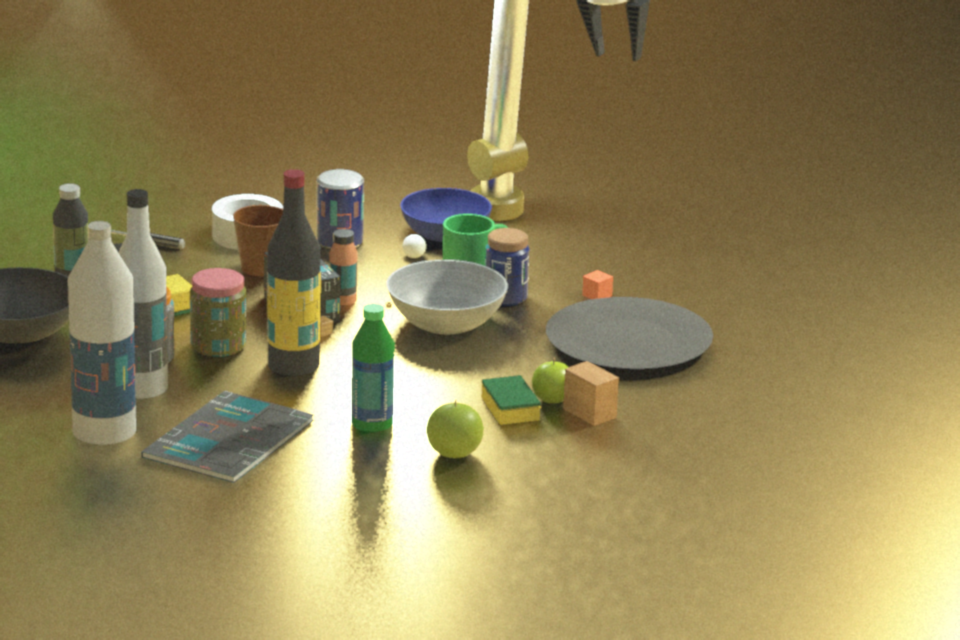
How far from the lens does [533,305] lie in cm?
506.6

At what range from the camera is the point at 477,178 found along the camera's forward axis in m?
5.34

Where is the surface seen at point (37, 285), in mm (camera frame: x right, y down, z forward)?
(-663, -52, 4995)

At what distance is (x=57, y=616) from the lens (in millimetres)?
4185

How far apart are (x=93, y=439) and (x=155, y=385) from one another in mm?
169

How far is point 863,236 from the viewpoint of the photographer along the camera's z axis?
5336mm

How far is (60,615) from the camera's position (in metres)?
4.19

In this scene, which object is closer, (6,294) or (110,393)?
(110,393)

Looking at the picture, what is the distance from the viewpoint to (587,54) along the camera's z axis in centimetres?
605.8

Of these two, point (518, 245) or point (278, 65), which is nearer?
point (518, 245)

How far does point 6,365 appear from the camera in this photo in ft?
15.85

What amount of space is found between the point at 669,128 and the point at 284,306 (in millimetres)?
1175

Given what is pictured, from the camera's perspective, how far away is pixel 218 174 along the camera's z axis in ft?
18.05

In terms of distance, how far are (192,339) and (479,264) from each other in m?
0.49

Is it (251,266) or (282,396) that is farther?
(251,266)

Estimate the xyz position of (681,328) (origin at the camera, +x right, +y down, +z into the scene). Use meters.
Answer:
(0.301, 0.013, 4.983)

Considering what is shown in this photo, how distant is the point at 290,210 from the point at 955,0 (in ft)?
6.78
